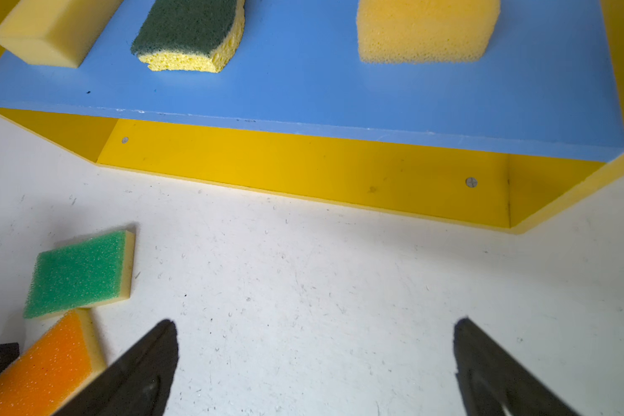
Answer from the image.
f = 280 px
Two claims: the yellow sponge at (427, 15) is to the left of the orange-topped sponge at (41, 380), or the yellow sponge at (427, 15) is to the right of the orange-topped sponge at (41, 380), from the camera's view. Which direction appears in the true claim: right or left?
right

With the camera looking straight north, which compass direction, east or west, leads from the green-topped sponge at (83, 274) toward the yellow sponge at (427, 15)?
east

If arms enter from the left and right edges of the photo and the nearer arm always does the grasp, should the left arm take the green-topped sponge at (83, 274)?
yes

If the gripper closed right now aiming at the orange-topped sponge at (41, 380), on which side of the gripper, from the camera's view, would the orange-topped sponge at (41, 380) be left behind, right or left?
left

